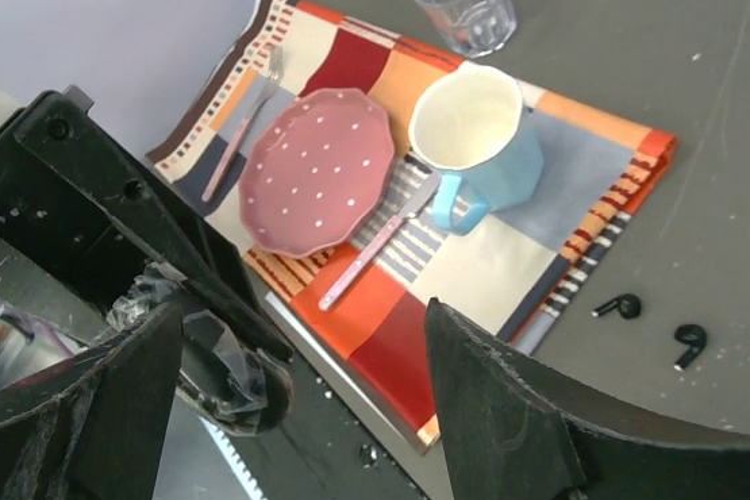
1. Starting at the middle of the photo, does the path to the earbud @ (x=629, y=304) head away from or towards the left border? Return JSON.
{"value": "away from"}
2. Turning the picture 90 degrees clockwise into portrait, which half would hold the earbud @ (x=629, y=304), the bottom or top? Return JSON.
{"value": "bottom"}
